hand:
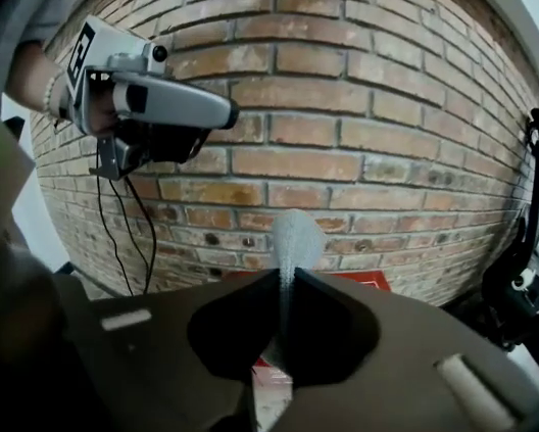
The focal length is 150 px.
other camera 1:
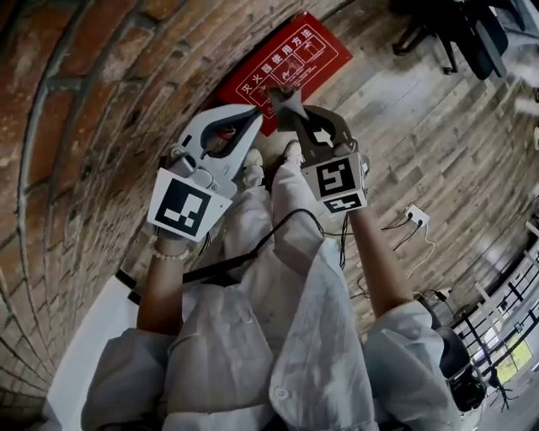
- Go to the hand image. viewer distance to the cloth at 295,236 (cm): 8.7
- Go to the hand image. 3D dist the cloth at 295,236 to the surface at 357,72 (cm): 29.1
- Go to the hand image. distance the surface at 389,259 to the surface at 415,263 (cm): 11.8
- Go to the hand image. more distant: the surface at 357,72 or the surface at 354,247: surface at 354,247
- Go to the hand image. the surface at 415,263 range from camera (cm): 35.2
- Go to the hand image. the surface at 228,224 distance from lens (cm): 33.7
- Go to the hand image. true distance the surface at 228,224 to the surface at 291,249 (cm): 27.5
